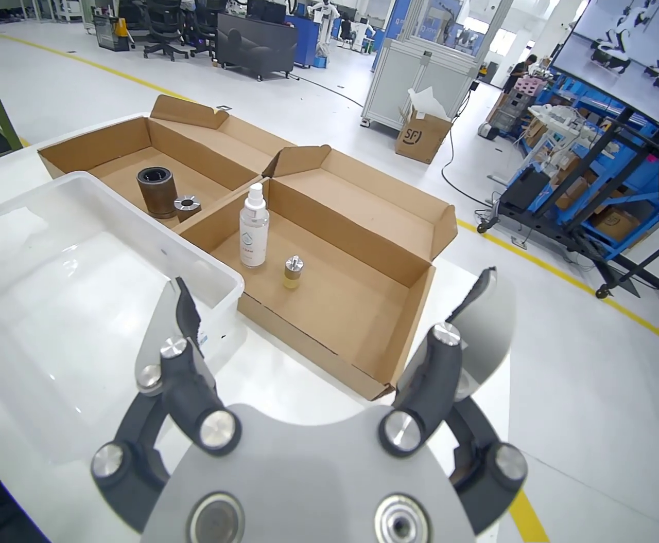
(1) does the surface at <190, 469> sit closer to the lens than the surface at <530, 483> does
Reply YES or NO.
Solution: YES
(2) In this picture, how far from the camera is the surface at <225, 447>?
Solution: approximately 5cm
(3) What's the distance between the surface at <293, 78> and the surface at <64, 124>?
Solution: approximately 267cm
